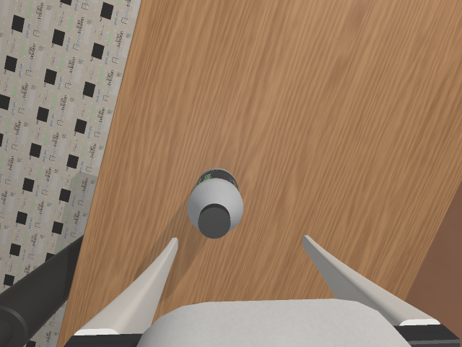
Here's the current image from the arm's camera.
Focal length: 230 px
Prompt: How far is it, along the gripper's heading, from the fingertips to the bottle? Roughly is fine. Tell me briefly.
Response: About 86 mm along the axis.

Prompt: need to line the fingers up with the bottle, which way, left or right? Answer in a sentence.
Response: That's left.

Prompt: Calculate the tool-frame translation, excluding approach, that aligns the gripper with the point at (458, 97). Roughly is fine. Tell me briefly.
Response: 349 mm right and 123 mm up in the tool frame.

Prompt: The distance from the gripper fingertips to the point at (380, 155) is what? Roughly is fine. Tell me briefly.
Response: My estimate: 324 mm.

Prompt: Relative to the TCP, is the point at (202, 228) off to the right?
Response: nope

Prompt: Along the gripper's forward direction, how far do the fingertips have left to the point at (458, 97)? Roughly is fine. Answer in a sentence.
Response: That'd be 222 mm.

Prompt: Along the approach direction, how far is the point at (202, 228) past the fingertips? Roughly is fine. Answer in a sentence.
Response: I'd say 68 mm.

